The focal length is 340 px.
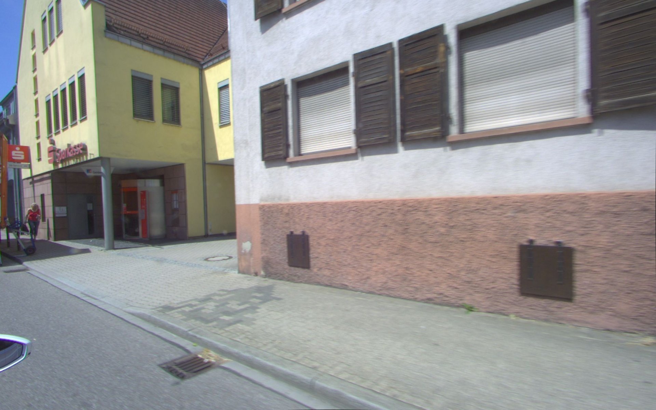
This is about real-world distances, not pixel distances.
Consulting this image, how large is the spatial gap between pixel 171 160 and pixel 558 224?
13.1 meters

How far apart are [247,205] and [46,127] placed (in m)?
14.2

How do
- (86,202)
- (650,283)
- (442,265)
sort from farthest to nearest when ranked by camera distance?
(86,202), (442,265), (650,283)

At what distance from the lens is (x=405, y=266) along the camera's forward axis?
4.79 meters

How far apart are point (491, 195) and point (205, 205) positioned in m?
12.6

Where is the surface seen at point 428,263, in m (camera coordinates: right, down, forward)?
(1.38, 0.69, 4.61)

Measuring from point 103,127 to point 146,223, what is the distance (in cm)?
420

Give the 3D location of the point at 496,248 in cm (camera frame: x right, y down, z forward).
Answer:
(205, 44, 410)

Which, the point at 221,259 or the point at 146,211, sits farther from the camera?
the point at 146,211

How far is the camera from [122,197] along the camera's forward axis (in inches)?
675

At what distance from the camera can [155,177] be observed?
1791cm

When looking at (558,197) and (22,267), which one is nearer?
(558,197)

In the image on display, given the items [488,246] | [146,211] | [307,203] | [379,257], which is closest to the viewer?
[488,246]

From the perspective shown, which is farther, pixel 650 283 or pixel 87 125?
pixel 87 125

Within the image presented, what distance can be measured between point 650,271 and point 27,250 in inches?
592

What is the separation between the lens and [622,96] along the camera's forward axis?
3.33 metres

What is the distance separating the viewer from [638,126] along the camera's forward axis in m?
3.36

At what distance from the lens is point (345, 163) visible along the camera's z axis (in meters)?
5.45

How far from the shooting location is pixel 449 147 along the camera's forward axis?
4472 mm

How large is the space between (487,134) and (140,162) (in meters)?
12.9

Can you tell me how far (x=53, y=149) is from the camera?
1479 cm

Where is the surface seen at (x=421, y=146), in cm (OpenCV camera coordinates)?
(130, -87, 468)

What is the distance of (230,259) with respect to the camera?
9013mm
